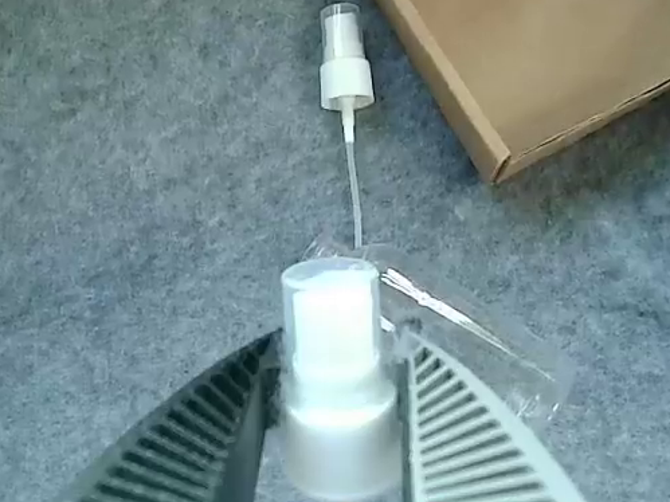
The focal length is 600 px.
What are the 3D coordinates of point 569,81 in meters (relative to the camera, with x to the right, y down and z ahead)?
(0.098, -0.071, 0.261)

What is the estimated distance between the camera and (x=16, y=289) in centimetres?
29.2

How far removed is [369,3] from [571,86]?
95mm

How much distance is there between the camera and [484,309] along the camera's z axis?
25.9cm

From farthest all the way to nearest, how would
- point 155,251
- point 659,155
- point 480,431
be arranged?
point 155,251 → point 659,155 → point 480,431

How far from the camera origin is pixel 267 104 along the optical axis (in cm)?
28.1

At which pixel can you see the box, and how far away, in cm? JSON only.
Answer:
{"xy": [549, 47], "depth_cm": 26.3}

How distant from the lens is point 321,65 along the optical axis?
0.914ft

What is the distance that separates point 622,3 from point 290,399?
9.12 inches

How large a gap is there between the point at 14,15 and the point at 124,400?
203 mm

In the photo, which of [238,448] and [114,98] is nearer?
[238,448]

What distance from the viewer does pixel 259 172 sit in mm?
279

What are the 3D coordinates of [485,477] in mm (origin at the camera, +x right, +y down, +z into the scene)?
(22, 33, 89)

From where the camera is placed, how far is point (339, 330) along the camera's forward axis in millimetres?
115

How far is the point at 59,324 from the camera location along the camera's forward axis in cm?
28.7

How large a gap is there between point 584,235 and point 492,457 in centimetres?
18.5

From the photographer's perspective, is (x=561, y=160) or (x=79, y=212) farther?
(x=79, y=212)

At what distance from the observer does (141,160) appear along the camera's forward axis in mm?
288
